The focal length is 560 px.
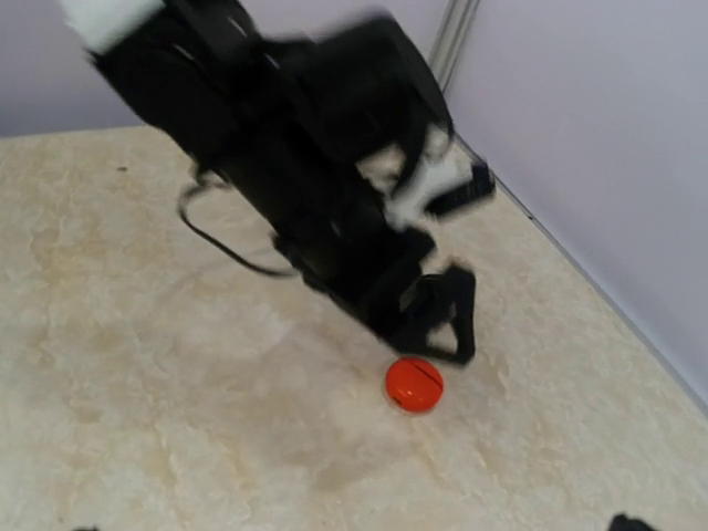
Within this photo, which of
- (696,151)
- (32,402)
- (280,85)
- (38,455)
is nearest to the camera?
(280,85)

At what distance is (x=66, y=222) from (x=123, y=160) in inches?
4.74

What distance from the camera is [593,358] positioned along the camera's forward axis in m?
0.56

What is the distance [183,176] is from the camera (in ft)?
2.01

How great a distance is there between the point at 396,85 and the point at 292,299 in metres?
0.29

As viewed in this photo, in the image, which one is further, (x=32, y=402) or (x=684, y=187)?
(x=684, y=187)

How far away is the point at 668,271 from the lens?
1.974 ft

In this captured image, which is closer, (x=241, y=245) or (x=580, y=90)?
(x=241, y=245)

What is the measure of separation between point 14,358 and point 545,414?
17.89 inches

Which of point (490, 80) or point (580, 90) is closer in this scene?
point (580, 90)

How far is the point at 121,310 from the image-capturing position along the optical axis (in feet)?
1.51

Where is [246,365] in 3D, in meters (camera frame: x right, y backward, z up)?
(-0.084, -0.455, -0.081)

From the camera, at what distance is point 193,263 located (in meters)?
0.52

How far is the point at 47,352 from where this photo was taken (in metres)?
0.41

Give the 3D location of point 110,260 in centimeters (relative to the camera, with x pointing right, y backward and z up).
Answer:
(-22.0, -49.9, 0.5)

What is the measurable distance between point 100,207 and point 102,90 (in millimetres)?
207

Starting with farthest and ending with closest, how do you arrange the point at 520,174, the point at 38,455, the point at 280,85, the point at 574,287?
the point at 520,174
the point at 574,287
the point at 38,455
the point at 280,85

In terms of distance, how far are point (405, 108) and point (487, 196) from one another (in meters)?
0.14

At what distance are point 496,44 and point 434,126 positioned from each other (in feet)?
1.95

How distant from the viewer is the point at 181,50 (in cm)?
24.7

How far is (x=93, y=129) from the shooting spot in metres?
0.69

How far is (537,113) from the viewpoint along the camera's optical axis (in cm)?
73.9

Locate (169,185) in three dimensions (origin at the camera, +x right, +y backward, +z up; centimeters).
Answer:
(-19.5, -59.7, 8.8)
